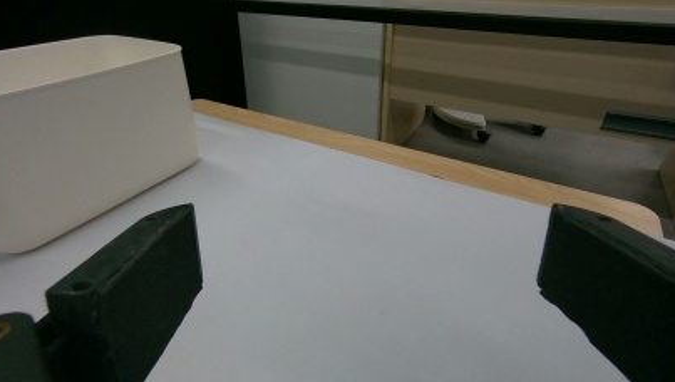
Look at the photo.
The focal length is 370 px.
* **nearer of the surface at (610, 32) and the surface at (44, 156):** The surface at (44, 156)
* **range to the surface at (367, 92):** 1.582 m
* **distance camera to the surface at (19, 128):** 0.301 m
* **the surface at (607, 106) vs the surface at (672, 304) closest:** The surface at (672, 304)
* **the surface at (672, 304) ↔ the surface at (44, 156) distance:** 0.417 m
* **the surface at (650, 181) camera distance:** 1.608 m
